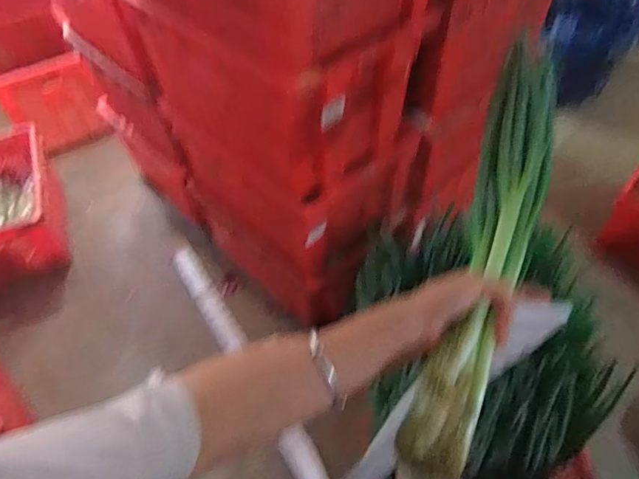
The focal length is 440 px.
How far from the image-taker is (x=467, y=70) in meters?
1.080

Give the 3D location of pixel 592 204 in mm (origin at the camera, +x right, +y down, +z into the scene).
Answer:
(1170, -147, 1814)

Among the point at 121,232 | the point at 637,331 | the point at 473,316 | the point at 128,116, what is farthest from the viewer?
the point at 121,232

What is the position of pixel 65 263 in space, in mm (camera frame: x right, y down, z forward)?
(-1097, 110, 1959)

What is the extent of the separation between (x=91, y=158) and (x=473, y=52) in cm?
201.2

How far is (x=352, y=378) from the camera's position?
0.375 metres

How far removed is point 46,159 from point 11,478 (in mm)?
2511

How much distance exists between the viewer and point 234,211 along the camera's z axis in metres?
1.366

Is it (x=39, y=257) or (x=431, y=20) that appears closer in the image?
(x=431, y=20)

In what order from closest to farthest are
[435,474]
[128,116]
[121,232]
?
[435,474] → [128,116] → [121,232]

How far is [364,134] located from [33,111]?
80.87 inches

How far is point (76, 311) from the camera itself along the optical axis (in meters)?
1.896

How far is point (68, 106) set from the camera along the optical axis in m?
2.355

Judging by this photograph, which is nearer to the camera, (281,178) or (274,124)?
(274,124)

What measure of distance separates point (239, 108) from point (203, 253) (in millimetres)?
1074

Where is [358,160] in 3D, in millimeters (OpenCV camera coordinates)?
(100, -196, 1100)

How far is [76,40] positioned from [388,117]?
3.943ft

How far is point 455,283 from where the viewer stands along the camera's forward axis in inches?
14.78

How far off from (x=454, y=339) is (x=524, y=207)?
16.1 cm

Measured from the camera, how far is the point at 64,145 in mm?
2410

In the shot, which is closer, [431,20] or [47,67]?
[431,20]

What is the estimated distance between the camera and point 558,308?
40.3 centimetres

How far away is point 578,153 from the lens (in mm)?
2369
